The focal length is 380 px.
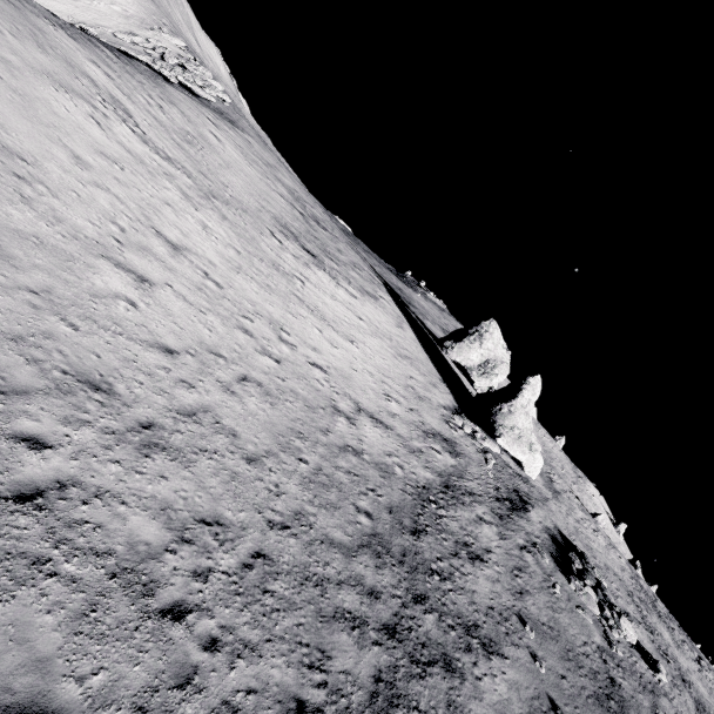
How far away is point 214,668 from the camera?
22.7ft

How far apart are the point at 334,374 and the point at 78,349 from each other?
11.0 metres

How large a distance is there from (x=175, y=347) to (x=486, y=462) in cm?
2037

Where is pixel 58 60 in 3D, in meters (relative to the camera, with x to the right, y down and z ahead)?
(-12.04, -11.97, 15.23)

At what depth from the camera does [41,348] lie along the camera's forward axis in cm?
832

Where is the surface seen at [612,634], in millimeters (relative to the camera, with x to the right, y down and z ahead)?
(12837, 13930, 18794)

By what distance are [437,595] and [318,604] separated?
5355mm

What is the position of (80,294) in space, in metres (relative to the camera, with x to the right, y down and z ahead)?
(-7.31, -1.66, 10.04)

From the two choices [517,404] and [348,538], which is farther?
[517,404]

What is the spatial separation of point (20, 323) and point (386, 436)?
1396 cm

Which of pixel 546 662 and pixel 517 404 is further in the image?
pixel 517 404

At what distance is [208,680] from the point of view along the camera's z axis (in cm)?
672

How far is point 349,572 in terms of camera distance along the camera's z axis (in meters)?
10.9

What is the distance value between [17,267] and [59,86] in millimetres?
10185

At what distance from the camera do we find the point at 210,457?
397 inches

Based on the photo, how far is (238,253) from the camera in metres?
18.6

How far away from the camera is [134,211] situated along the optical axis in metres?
13.9

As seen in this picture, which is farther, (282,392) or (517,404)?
(517,404)

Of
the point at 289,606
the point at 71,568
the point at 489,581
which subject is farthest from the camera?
the point at 489,581

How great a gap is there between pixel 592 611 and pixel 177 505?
21.6 metres

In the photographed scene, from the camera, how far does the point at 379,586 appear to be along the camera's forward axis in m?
11.3

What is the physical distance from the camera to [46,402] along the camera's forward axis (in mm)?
7723

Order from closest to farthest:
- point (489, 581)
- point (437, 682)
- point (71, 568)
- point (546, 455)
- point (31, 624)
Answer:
point (31, 624) < point (71, 568) < point (437, 682) < point (489, 581) < point (546, 455)
